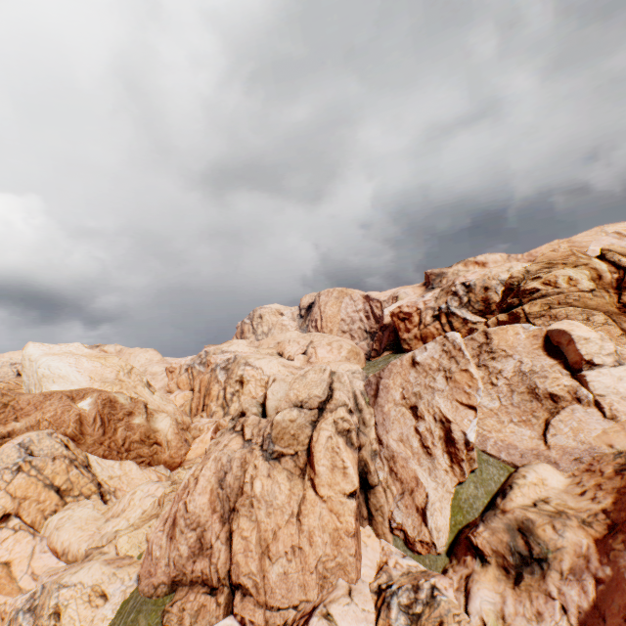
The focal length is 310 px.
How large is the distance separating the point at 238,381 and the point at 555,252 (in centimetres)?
5410

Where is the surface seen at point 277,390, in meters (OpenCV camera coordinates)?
(-2.15, 4.69, 18.89)

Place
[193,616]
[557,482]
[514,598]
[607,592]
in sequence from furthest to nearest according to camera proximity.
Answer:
[193,616] > [557,482] > [514,598] > [607,592]

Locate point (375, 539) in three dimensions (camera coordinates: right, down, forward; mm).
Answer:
(2490, 9077, 12547)

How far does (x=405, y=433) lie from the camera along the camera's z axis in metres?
14.1

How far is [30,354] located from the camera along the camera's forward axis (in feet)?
150

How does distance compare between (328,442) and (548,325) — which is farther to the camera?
(548,325)

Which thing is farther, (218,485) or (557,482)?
(218,485)

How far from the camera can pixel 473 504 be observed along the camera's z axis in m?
11.9

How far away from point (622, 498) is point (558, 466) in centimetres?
321

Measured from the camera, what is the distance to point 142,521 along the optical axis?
20.9 meters

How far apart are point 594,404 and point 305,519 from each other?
40.2 ft

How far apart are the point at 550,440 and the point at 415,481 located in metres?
5.50

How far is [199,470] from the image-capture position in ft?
54.3

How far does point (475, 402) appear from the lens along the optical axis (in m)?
12.8

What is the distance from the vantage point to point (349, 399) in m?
15.6

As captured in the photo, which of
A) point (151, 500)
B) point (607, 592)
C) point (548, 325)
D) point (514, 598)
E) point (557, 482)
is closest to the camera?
point (607, 592)

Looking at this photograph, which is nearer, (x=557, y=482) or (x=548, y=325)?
(x=557, y=482)

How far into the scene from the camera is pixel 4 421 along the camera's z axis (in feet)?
101

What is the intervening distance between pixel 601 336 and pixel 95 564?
27.1 metres

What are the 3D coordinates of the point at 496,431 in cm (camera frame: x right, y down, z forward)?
(790, 512, 1348)

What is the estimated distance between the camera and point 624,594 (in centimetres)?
674

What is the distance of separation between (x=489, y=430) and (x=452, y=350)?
12.1 ft
